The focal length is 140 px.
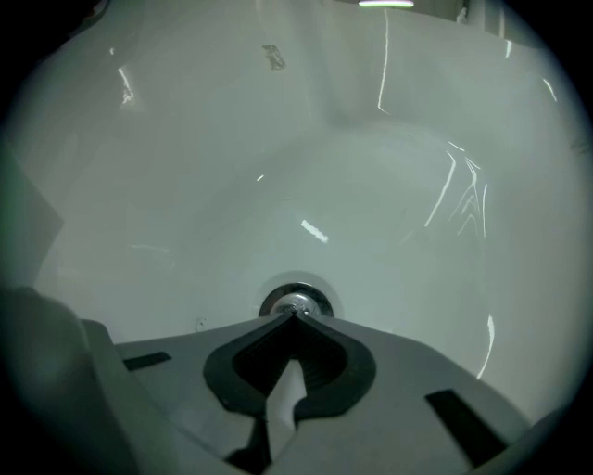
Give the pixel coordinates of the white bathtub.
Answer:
(371, 185)

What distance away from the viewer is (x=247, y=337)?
0.068 metres

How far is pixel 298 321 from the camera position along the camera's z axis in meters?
0.097

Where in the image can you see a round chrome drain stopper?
(295,301)

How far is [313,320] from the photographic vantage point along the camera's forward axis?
92 mm

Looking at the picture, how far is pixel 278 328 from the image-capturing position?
0.279ft
